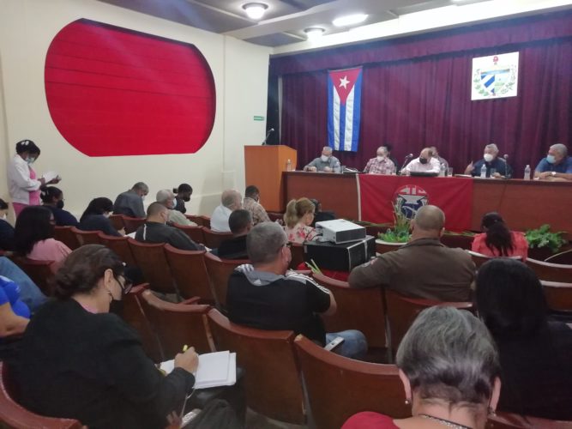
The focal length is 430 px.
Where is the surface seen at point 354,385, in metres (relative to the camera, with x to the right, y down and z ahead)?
(0.20, 0.50, 1.28)

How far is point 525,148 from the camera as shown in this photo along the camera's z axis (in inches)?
268

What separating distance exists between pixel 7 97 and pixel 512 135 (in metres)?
7.08

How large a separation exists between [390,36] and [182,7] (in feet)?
11.5

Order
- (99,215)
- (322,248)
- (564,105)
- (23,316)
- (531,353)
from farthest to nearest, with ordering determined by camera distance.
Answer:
(564,105) → (99,215) → (322,248) → (23,316) → (531,353)

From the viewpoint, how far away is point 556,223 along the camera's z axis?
176 inches

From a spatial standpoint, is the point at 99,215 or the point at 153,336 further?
the point at 99,215

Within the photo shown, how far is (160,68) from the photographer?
6949 millimetres

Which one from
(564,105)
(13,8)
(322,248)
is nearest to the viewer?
(322,248)

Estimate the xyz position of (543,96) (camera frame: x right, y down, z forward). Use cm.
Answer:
(386, -177, 651)

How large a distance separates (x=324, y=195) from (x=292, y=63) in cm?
373

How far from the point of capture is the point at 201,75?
763 centimetres

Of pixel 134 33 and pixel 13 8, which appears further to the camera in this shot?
pixel 134 33

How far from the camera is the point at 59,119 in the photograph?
575cm

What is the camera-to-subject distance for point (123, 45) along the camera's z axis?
21.0ft

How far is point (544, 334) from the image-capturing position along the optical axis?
1259 millimetres

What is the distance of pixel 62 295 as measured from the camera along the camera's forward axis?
1350 millimetres

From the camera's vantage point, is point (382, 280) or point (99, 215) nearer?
point (382, 280)

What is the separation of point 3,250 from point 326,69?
6963 millimetres

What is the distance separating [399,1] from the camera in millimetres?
5922

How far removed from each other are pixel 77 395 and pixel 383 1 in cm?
616

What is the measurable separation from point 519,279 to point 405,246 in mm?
964

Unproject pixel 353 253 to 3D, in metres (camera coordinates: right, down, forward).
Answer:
(0.44, 0.26, 2.84)
